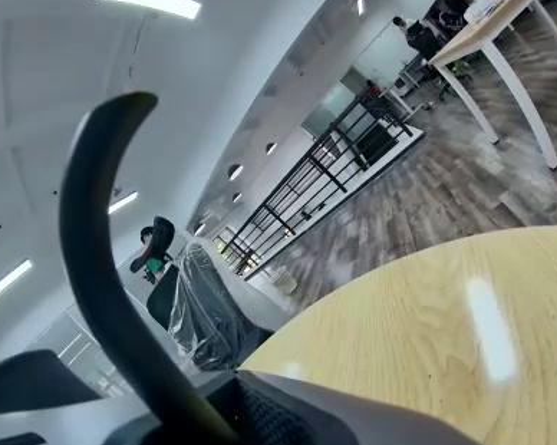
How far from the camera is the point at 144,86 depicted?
9.733 ft

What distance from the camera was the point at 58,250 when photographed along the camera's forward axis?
3.108 meters

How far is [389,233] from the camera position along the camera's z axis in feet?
5.863

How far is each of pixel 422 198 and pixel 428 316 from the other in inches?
76.03

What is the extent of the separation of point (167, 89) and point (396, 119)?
3.633m

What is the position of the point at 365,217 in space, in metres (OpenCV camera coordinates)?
(0.972, -0.074, 2.455)

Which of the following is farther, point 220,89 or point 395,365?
point 220,89

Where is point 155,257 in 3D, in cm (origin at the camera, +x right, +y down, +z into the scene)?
(-59.8, 15.7, 94.2)

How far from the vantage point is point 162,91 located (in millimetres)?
3335

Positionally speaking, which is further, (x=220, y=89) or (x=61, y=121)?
(x=220, y=89)

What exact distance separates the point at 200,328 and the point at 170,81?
4.088 m

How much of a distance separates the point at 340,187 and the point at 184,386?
3.550 meters

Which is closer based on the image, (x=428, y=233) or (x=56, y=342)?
(x=428, y=233)

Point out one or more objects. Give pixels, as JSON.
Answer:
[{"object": "thin curved handle", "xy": [106, 272]}]

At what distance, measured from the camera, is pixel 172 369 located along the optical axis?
0.055 m

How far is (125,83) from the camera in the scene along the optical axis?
2.577 meters

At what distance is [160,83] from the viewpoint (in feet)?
10.373

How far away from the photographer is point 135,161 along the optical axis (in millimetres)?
4241
